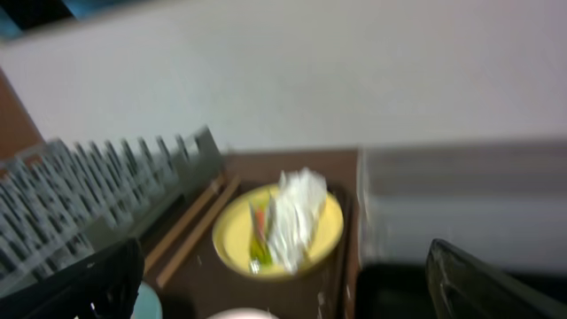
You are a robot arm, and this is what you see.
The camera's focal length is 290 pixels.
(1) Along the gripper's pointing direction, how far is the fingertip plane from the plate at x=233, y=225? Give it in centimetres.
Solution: The plate at x=233, y=225: 28.7 cm.
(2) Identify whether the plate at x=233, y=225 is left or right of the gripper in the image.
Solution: I'd say left.
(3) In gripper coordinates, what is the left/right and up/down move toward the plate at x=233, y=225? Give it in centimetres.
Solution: You'd move 7.5 cm left and 20.7 cm down.
